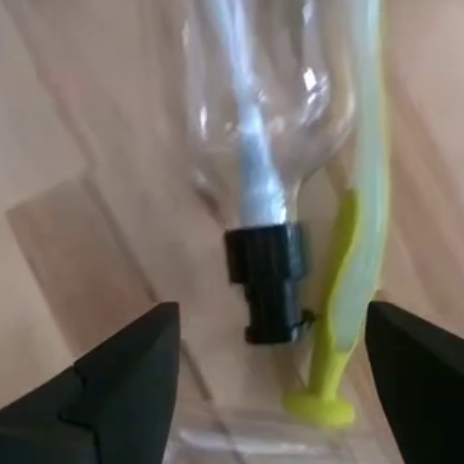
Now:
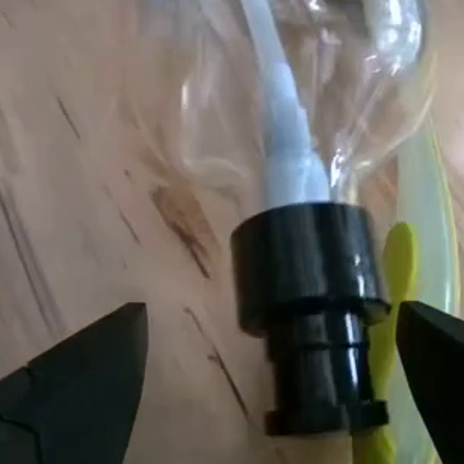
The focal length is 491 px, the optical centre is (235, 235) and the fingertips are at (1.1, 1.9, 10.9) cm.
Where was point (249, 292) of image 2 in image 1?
[233, 269]
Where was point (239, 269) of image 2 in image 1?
[230, 257]
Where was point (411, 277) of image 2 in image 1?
[355, 229]
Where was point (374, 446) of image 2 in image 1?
[323, 335]
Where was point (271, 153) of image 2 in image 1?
[245, 188]
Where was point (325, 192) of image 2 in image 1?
[278, 214]
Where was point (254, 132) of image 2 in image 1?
[238, 164]
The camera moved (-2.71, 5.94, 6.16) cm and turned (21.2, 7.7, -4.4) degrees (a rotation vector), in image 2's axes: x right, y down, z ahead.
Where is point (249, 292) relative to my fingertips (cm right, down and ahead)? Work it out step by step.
In image 1: (233, 269)
Lens distortion: small
Without the rotation = (233, 269) rotated by (-21.2, -7.7, 4.4) degrees = (152, 464)
Shift in y = 464 − 292 = 172 px
Pixels from centre = 464 − 235 = 229 px
Depth = (focal length × move down − pixels from centre × move ahead) ÷ shift = (491 × 5.94 − 229 × 6.16) ÷ 172 = (2916.54 − 1410.64) ÷ 172 = 1505.9 ÷ 172 = 8.8 cm
Right of the camera = (x − centre x) × depth ÷ focal length = (249 − 235) × 8.8 ÷ 491 = 0.3 cm
Down from the camera = (y − centre y) × depth ÷ focal length = (292 − 235) × 8.8 ÷ 491 = 1.0 cm
From the fingertips = (right, down, depth) − fingertips = (0.3, 1.0, 8.8) − (1.1, 1.9, 10.9) = (-0.8, -0.9, -2.1) cm
Between the fingers? maybe
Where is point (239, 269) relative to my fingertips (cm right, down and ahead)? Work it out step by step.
In image 1: (230, 257)
Lens distortion: small
Without the rotation = (230, 257) rotated by (-21.2, -7.7, 4.4) degrees = (150, 449)
Shift in y = 449 − 269 = 180 px
Pixels from centre = 449 − 235 = 214 px
Depth = (focal length × move down − pixels from centre × move ahead) ÷ shift = (491 × 5.94 − 214 × 6.16) ÷ 180 = (2916.54 − 1318.24) ÷ 180 = 1598.3 ÷ 180 = 8.9 cm
Right of the camera = (x − centre x) × depth ÷ focal length = (239 − 235) × 8.9 ÷ 491 = 0.1 cm
Down from the camera = (y − centre y) × depth ÷ focal length = (269 − 235) × 8.9 ÷ 491 = 0.6 cm
From the fingertips = (right, down, depth) − fingertips = (0.1, 0.6, 8.9) − (1.1, 1.9, 10.9) = (-1.0, -1.3, -2.0) cm
Between the fingers? no
